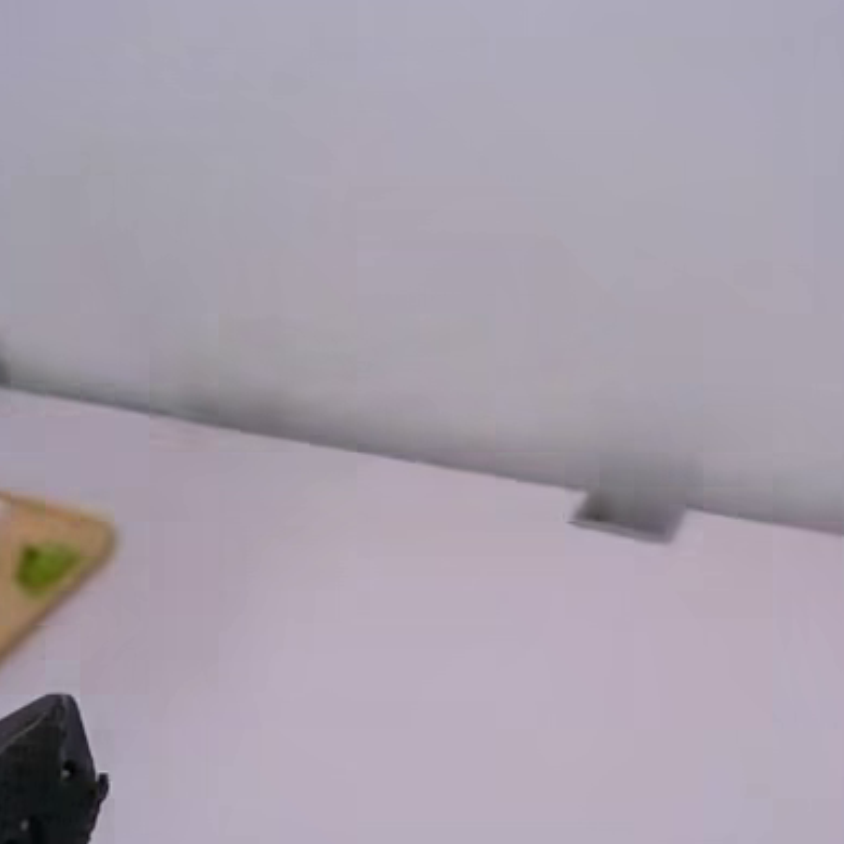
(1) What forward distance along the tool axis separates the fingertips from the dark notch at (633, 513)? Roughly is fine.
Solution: 38 centimetres in the pointing direction.
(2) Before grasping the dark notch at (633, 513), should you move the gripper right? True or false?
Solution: true
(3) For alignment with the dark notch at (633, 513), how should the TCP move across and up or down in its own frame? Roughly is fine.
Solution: Shift 8 centimetres to the right and 21 centimetres down.
